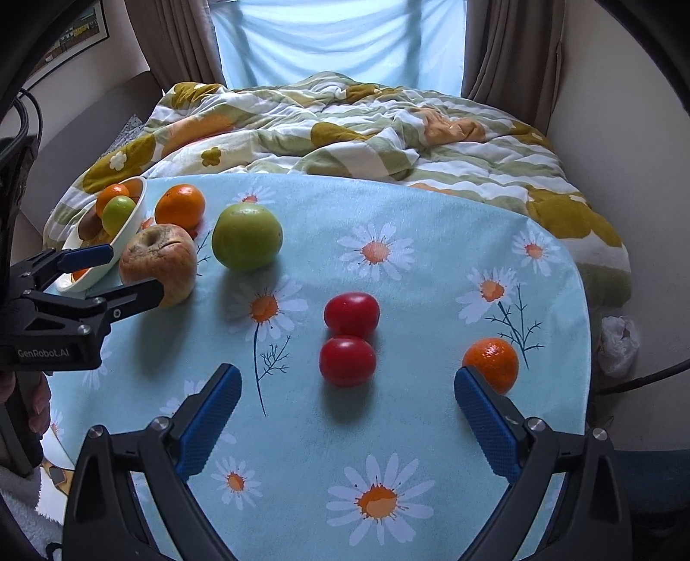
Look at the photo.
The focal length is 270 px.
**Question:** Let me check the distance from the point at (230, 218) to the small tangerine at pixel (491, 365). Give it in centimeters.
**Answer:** They're about 19.8 centimeters apart.

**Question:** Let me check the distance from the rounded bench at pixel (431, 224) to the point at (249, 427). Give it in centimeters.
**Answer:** They're about 21.7 centimeters apart.

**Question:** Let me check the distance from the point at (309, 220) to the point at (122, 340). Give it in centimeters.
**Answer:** They're about 21.8 centimeters apart.

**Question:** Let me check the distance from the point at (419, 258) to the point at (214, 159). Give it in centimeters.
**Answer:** They're about 69.1 centimeters apart.

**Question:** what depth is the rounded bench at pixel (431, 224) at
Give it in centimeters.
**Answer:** Depth: 22.3 centimeters.

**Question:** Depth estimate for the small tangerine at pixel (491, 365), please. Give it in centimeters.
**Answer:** Looks like 13.0 centimeters.

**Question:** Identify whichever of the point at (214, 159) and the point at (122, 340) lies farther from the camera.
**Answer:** The farther one is the point at (214, 159).

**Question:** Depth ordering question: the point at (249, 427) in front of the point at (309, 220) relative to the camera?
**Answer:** Yep.

